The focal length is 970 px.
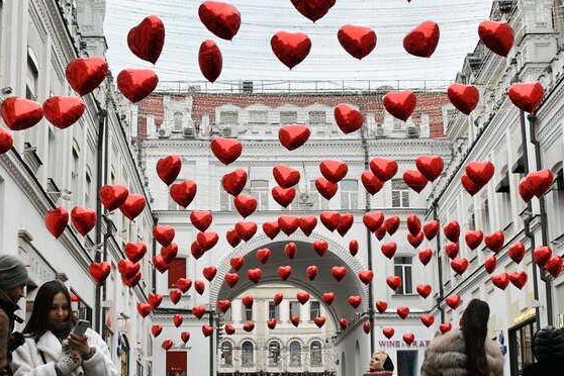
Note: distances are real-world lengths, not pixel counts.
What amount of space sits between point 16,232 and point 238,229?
9325 millimetres

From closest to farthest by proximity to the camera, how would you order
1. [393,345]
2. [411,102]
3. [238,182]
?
[411,102], [238,182], [393,345]

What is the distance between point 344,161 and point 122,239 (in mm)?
14756

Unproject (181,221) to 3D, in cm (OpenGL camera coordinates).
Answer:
(-512, -174, -4937)

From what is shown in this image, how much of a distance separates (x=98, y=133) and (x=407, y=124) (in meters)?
22.4

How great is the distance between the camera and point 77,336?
484cm

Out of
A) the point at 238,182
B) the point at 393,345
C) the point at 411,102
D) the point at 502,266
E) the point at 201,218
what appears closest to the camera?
the point at 411,102

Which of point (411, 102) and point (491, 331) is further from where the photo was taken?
point (491, 331)

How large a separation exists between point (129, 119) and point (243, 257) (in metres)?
9.28

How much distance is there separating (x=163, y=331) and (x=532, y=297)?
903 inches

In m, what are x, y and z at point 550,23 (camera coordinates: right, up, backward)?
(8.41, 5.13, -30.71)

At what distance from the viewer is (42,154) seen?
2317cm

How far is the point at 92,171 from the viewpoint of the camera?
31.5m

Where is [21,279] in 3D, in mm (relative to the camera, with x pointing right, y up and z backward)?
(-1323, -466, -4920)

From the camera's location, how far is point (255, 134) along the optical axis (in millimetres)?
50312

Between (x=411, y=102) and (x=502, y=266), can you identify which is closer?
(x=411, y=102)

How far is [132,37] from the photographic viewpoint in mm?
11877

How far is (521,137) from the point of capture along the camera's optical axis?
32.2 m

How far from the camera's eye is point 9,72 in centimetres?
1955

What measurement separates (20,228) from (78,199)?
27.8 feet

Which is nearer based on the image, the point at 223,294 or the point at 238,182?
the point at 238,182

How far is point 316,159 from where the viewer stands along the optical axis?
4902cm

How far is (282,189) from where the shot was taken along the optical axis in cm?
2325
